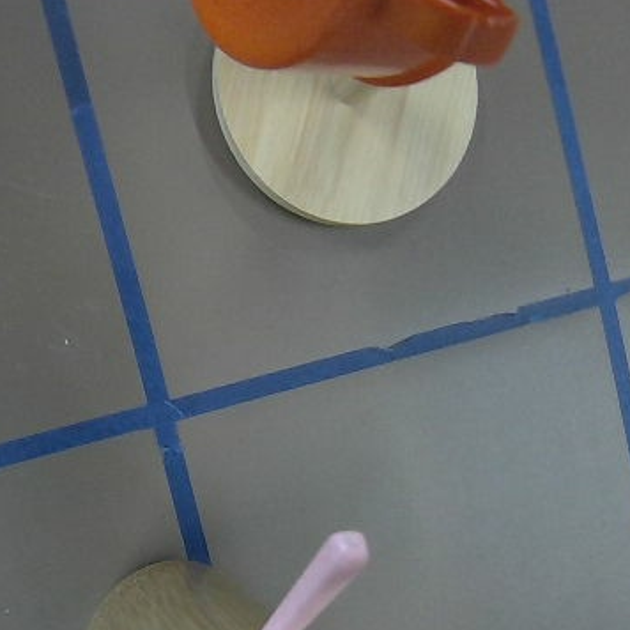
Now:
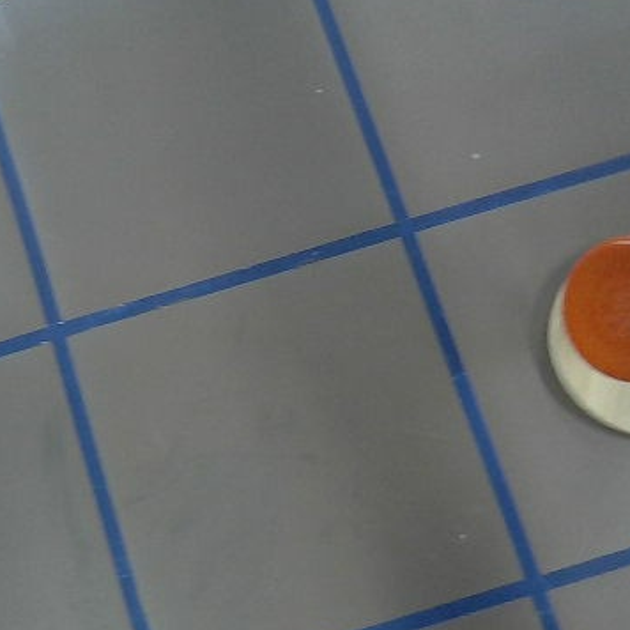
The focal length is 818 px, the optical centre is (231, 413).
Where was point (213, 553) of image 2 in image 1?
out of view
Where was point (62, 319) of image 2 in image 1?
out of view
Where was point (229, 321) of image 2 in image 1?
out of view
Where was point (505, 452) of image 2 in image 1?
[135, 226]
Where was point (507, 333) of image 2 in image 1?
[153, 53]
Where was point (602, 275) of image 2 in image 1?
out of view
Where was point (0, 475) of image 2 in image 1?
out of view
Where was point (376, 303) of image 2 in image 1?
out of view
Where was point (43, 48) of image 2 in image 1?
out of view
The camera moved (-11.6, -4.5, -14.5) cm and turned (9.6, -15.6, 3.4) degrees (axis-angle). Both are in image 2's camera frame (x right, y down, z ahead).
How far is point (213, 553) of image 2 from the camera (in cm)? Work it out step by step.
In image 1: out of view, so can't triangulate
Depth ~ 50.7 cm
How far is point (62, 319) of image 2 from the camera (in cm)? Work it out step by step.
In image 1: out of view, so can't triangulate
Depth ~ 53.0 cm
